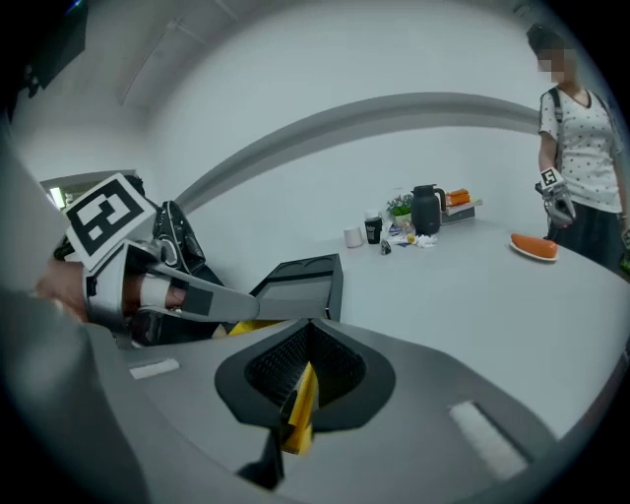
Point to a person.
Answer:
(582,147)

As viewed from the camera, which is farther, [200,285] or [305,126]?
[305,126]

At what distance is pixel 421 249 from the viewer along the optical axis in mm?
492

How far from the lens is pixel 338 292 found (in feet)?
1.108

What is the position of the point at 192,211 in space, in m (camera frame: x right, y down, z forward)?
(-1.295, -0.419, 1.293)

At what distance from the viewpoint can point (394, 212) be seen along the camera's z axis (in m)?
0.792

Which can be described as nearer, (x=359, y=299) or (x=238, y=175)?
(x=359, y=299)

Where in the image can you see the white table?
(462, 284)

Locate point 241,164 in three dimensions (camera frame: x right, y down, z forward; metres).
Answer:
(-0.570, -0.671, 1.004)

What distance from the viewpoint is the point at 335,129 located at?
789 mm

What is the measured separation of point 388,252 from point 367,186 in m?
0.507

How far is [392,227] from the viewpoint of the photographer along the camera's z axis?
675mm

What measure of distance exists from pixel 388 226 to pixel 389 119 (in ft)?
2.342

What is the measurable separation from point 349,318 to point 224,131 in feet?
4.455

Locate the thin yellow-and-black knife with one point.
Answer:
(298, 409)

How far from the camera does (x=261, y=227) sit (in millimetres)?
1135

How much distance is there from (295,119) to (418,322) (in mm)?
1061

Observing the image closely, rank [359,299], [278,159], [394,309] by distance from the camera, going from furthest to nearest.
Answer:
[278,159] → [359,299] → [394,309]

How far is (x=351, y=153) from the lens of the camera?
2.677ft

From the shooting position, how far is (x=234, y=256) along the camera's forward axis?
1.314m
